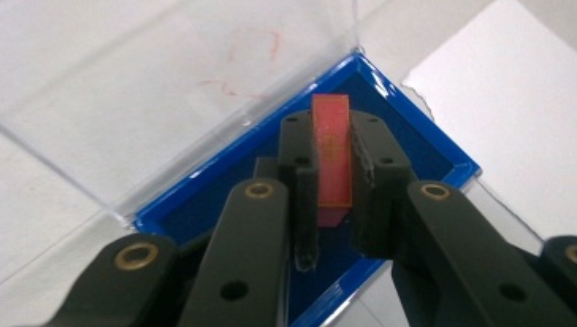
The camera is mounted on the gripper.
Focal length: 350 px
**Which one is farther, camera-wise: pixel (555, 259) or pixel (43, 242)?**
Pixel (43, 242).

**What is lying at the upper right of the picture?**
It is a piece of white paper with a torn-looking edge.

**From the camera, how far is the thin red block at (332, 162)?**
Approx. 10.7 cm.

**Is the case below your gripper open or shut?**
It is open.

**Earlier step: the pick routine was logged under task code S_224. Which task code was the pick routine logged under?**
The pick routine was logged under task code S_224.

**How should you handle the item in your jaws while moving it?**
Keep a steady, gentle grip and move it slowly so that it doesn't slip or twist.

